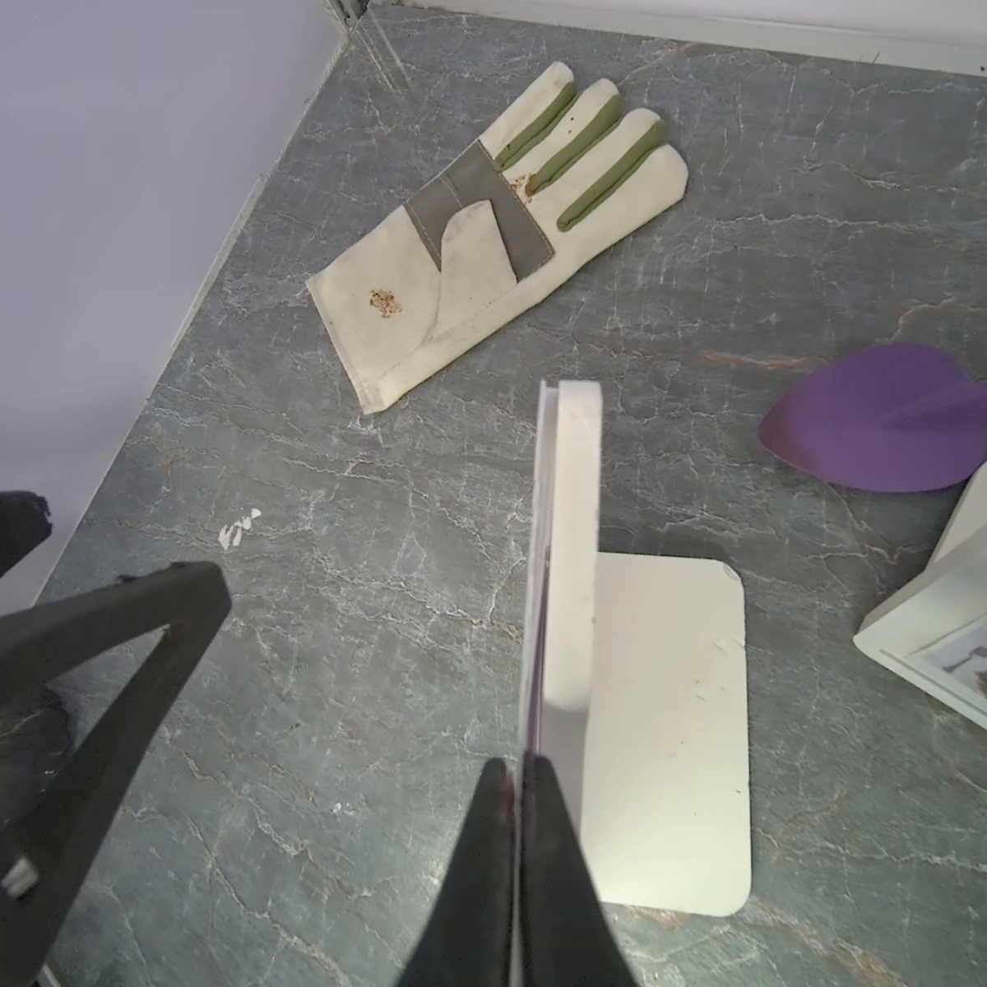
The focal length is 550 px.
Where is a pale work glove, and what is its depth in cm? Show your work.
Location: (569, 173)
Endpoints: (332, 339), (647, 109)
Size in pixels = sqrt((647 - 332)**2 + (339 - 109)**2) = 390 px
Actual size ~ 25.4 cm
Depth = focal length * actual size / size in pixels = 550 * 25.4 / 390 = 35.8 cm
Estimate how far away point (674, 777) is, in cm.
26.7
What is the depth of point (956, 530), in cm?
24.8
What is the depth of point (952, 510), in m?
0.26
